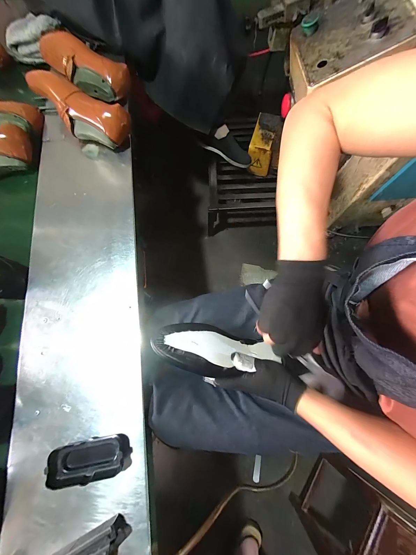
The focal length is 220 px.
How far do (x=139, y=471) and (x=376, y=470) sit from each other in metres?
0.347

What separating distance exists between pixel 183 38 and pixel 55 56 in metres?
0.350

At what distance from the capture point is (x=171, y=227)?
4.424 ft

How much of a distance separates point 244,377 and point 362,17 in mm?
845

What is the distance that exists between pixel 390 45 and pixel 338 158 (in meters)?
0.471

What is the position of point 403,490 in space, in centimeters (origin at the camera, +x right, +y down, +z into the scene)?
(25.1, 27.3, 27.5)

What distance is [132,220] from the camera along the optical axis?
48.3 centimetres

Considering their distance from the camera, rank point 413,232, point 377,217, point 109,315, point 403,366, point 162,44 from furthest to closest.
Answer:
1. point 377,217
2. point 162,44
3. point 109,315
4. point 413,232
5. point 403,366

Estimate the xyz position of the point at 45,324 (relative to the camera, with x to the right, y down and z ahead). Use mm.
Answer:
(-315, 91, 418)

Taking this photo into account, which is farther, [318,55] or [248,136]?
[248,136]

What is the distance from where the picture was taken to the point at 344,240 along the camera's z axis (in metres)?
1.231

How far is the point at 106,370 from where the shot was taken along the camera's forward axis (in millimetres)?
403

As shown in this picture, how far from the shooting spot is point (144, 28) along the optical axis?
603mm

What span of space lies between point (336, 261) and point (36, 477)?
1.359 metres

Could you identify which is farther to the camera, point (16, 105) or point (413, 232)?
point (16, 105)

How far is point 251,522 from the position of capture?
2.773 feet

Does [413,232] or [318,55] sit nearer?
[413,232]

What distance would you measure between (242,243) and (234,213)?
0.177m

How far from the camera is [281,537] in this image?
82.8cm

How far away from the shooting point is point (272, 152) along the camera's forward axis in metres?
0.941

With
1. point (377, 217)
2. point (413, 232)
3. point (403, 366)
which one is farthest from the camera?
point (377, 217)

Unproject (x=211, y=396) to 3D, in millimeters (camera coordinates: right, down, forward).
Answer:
(6, 220, 397)

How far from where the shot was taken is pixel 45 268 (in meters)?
0.444
